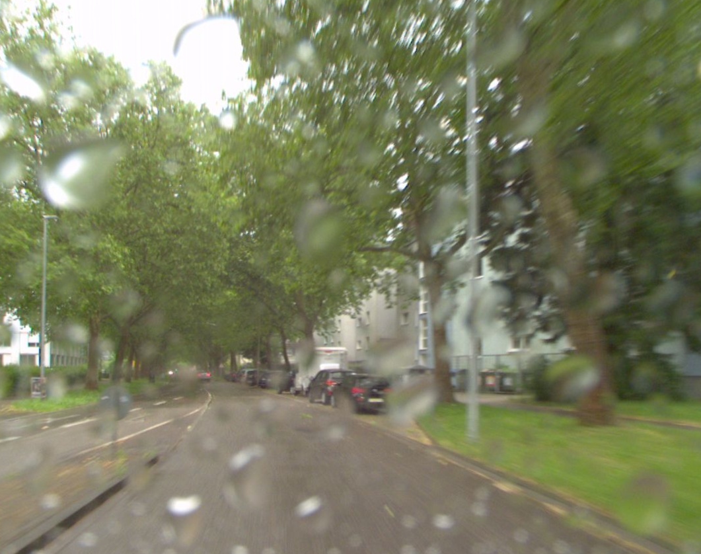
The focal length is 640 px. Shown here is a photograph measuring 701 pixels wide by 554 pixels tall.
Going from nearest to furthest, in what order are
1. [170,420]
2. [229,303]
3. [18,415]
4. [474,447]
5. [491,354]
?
1. [474,447]
2. [170,420]
3. [18,415]
4. [491,354]
5. [229,303]

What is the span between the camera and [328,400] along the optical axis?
2797 centimetres

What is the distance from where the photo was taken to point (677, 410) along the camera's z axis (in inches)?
739

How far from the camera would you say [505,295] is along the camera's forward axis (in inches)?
1056

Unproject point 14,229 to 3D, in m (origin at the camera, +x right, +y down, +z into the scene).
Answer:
(-16.59, -2.27, 30.74)

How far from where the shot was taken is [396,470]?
9162 mm

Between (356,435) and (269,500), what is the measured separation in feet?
23.8

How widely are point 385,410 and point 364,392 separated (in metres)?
1.13

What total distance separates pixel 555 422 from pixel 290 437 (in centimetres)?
593

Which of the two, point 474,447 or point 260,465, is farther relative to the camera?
point 474,447

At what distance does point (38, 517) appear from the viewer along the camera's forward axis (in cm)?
554

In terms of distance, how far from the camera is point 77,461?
926 cm

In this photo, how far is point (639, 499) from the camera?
20.1ft

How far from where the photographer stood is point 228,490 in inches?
295

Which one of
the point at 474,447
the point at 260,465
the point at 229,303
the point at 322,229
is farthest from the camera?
the point at 229,303

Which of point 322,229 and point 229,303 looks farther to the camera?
point 229,303

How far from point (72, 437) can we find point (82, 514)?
325 inches

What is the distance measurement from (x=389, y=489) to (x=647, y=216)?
17.3 metres

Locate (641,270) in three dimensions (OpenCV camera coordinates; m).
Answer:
(9.76, -0.11, 23.01)

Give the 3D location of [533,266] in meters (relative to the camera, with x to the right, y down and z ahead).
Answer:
(6.75, -0.27, 25.07)

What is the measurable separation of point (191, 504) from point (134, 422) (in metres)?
12.0

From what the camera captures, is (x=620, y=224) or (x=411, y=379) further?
(x=411, y=379)

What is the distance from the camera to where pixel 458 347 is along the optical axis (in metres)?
47.0
